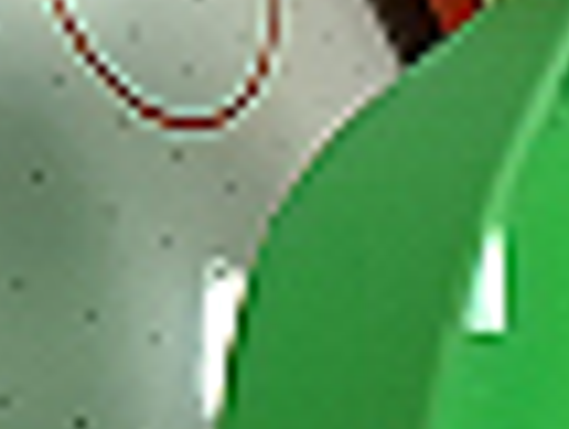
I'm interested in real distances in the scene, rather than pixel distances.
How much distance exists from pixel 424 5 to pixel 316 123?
0.120m

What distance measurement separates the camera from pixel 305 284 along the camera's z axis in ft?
0.362

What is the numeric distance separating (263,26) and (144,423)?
135 mm

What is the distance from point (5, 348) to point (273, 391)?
0.366 ft

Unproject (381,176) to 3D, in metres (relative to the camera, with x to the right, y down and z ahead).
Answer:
(0.010, -0.004, 0.105)

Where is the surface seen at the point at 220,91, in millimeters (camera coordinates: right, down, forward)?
(-19, -37, 289)

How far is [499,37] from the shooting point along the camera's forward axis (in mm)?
102

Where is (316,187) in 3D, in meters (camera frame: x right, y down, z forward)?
(0.003, -0.003, 0.120)

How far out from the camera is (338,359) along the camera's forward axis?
9.9 cm

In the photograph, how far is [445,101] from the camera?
10.2cm

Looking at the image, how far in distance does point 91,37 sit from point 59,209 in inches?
1.85

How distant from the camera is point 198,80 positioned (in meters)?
0.279

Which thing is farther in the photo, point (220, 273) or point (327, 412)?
point (220, 273)

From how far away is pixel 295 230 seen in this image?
0.118m

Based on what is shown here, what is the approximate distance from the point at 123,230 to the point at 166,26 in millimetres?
62

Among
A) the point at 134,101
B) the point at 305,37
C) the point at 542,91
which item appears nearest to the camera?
the point at 542,91

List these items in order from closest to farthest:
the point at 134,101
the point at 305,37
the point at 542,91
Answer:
the point at 542,91
the point at 134,101
the point at 305,37

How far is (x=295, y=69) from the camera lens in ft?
1.078

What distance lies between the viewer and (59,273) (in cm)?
22.1

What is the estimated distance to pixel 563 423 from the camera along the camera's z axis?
183mm

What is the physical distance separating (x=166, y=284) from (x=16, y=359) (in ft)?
0.190

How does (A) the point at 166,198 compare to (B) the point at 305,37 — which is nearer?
(A) the point at 166,198
